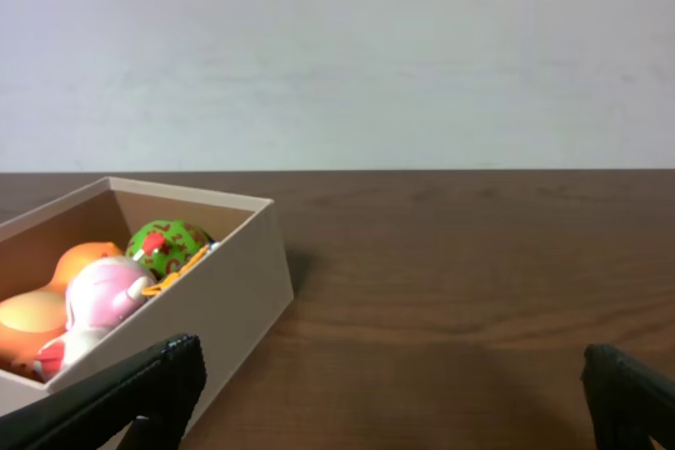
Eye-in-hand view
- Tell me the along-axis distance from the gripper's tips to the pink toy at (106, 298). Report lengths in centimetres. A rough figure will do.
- 15 centimetres
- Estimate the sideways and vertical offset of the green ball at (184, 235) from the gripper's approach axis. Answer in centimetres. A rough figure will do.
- left: 17 centimetres and down: 8 centimetres
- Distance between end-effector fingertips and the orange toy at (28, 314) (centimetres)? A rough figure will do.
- 31 centimetres
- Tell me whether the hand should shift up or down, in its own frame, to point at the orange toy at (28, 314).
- down
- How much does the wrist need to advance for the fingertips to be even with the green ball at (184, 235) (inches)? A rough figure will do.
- 9 inches
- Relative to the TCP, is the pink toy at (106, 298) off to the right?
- no
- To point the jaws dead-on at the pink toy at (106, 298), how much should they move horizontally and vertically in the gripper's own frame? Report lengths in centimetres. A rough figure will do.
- left: 19 centimetres and down: 8 centimetres
